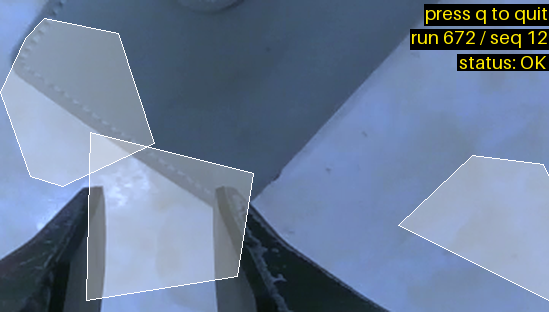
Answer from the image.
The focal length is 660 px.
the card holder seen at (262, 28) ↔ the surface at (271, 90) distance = 0.6 inches
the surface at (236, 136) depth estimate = 6.7 inches
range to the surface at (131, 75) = 6.4 inches
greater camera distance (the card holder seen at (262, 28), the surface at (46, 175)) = the surface at (46, 175)
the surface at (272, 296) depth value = 3.4 inches
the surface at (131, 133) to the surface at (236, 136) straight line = 1.1 inches
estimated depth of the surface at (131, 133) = 6.6 inches
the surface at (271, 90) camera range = 6.6 inches
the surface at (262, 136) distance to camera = 6.8 inches
